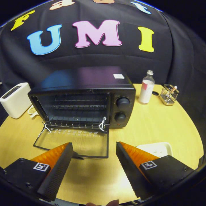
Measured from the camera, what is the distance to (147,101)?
458mm

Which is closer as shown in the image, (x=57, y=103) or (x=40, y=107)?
(x=40, y=107)

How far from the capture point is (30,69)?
59.4 cm

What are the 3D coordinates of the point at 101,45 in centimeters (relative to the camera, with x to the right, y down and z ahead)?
(0.6, -49.4, 58.3)

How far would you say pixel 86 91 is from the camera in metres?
0.231

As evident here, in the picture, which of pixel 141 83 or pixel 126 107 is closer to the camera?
pixel 126 107

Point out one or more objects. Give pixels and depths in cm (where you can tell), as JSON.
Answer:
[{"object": "small wire basket", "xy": [169, 94]}, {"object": "white plate", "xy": [155, 149], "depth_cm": 25.1}, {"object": "white toaster", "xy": [16, 100], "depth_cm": 34.7}, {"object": "door handle", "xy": [78, 156], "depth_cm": 23.9}, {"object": "black toaster oven", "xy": [84, 94]}, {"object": "wire rack", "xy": [79, 107]}]

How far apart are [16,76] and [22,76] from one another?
0.085 m

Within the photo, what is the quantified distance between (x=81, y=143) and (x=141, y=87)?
0.399 m

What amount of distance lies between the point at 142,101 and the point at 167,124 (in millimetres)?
189

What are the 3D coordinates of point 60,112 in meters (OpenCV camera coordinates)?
(-0.193, 0.049, 0.391)

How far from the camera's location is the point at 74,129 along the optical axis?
340 millimetres

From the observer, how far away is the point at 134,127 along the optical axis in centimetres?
34.4

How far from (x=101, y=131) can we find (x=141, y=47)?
2.556 feet

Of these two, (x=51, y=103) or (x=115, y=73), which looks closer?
(x=115, y=73)

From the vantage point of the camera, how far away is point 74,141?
11.73 inches

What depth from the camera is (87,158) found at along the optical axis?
0.244m

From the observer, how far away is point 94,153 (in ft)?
0.856
